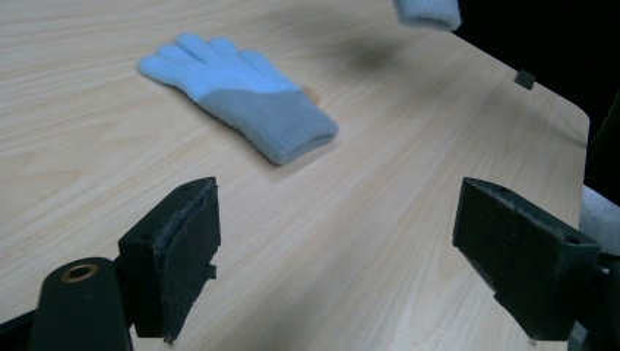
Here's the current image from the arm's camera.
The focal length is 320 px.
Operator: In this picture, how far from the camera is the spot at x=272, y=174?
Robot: 18.3 centimetres
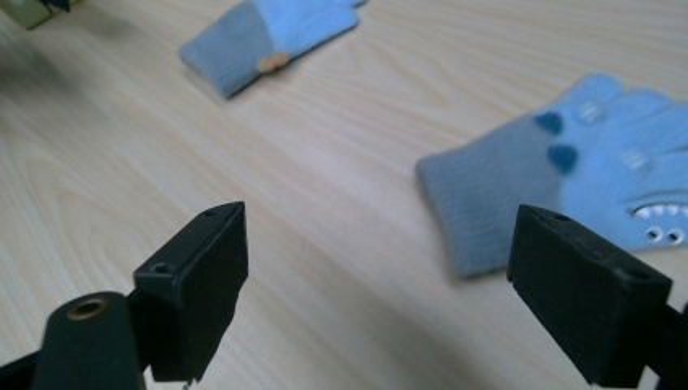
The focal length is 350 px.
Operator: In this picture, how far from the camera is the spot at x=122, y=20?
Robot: 28.4 centimetres
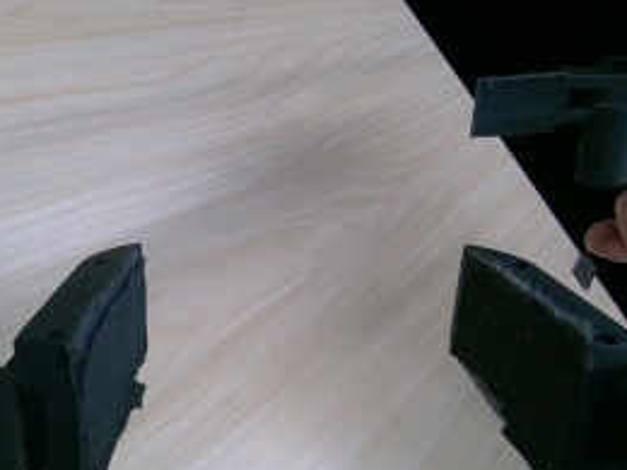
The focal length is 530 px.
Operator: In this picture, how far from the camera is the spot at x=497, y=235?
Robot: 45.4 centimetres
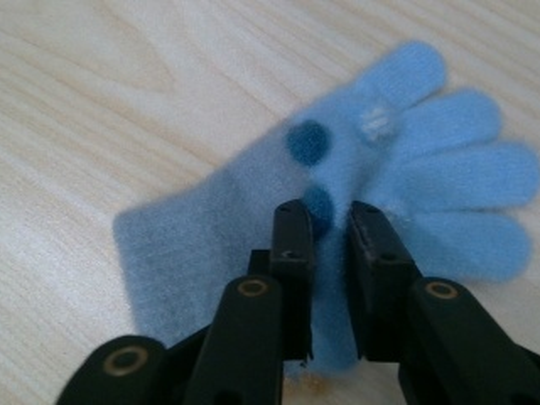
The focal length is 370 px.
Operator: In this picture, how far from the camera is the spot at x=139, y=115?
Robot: 12.4 centimetres
